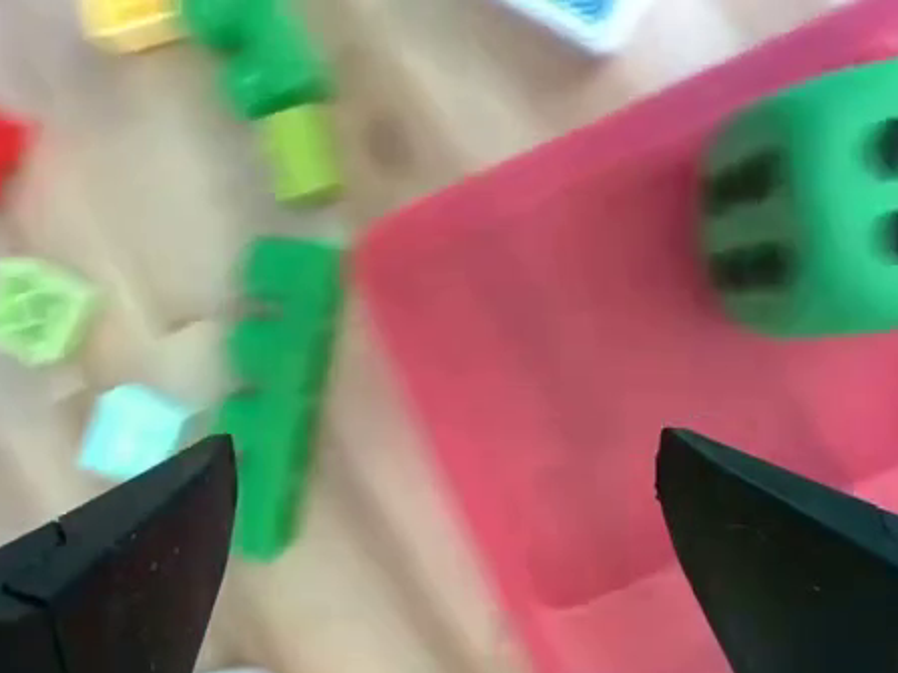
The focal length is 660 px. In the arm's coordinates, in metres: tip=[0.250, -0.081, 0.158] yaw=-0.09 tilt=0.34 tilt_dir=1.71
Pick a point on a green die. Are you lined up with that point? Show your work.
Green die: pixel (874, 187)
Where the gripper would land: (457, 390)
Offset right in the image ≈ 0.117 m
Offset up in the image ≈ 0.065 m
Image right, in the arm's axes = (cos(yaw), sin(yaw)) = (cos(-0.09), sin(-0.09)) = (0.996, -0.090)
Image up, in the arm's axes = (-sin(yaw), cos(yaw)) = (0.090, 0.996)
Move = offset right * image right + offset up * image up = 0.117 * (0.996, -0.090) + 0.065 * (0.090, 0.996) = (0.122, 0.054) m
Goal = tip + move = (0.250, -0.081) + (0.122, 0.054) = (0.372, -0.027) m
Distance to move = sqrt(0.122^2 + 0.054^2) = 0.133 m
Lined up (within 0.02 m)? 0.133 >= 0.02, so no
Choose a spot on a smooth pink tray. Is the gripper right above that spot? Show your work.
Smooth pink tray: pixel (567, 348)
Where the gripper would land: (457, 390)
Offset right in the image ≈ 0.045 m
Offset up in the image ≈ 0.017 m
Image right, in the arm's axes = (cos(yaw), sin(yaw)) = (cos(-0.09), sin(-0.09)) = (0.996, -0.090)
Image up, in the arm's axes = (-sin(yaw), cos(yaw)) = (0.090, 0.996)
Move = offset right * image right + offset up * image up = 0.045 * (0.996, -0.090) + 0.017 * (0.090, 0.996) = (0.046, 0.013) m
Goal = tip + move = (0.250, -0.081) + (0.046, 0.013) = (0.296, -0.068) m
Distance to move = sqrt(0.046^2 + 0.013^2) = 0.048 m
Lined up (within 0.02 m)? 0.048 >= 0.02, so no
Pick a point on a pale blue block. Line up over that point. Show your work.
Pale blue block: pixel (137, 432)
Where the gripper would land: (457, 390)
Offset right in the image ≈ -0.129 m
Offset up in the image ≈ -0.018 m
Image right, in the arm's axes = (cos(yaw), sin(yaw)) = (cos(-0.09), sin(-0.09)) = (0.996, -0.090)
Image up, in the arm's axes = (-sin(yaw), cos(yaw)) = (0.090, 0.996)
Move = offset right * image right + offset up * image up = -0.129 * (0.996, -0.090) + (-0.018) * (0.090, 0.996) = (-0.130, -0.006) m
Goal = tip + move = (0.250, -0.081) + (-0.130, -0.006) = (0.120, -0.087) m
Distance to move = sqrt((-0.130)^2 + (-0.006)^2) = 0.130 m
Already lined up (within 0.02 m)? 0.130 >= 0.02, so no
